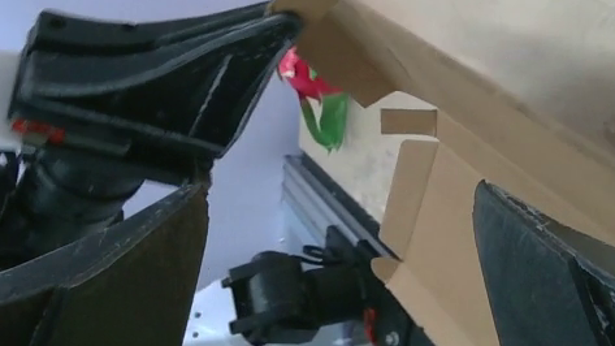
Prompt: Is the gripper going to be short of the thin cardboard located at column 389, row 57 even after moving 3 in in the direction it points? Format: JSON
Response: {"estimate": true}

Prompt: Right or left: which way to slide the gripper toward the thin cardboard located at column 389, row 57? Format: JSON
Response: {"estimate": "right"}

